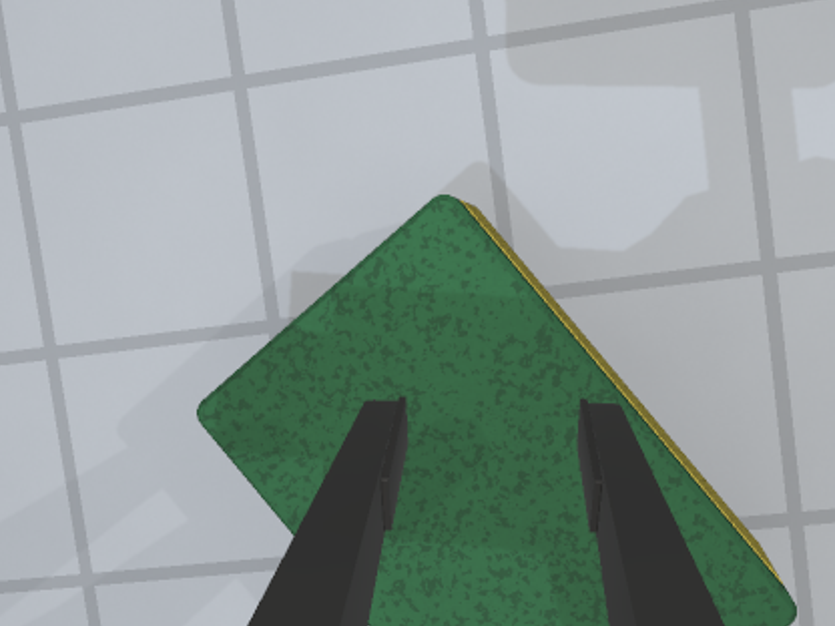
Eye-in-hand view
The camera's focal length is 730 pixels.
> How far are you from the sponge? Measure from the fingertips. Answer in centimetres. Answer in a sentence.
Measured at the fingertips, my distance to the sponge is 2.4 centimetres.
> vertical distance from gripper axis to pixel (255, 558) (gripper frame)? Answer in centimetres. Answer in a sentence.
According to the wrist camera, pixel (255, 558) sits relative to the claw's center line at 5.5 centimetres down.
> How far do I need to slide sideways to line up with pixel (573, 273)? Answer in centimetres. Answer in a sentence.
With respect to the gripper tips, the lateral displacement of pixel (573, 273) is 1.5 centimetres to the right.
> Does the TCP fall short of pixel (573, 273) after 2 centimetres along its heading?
Yes
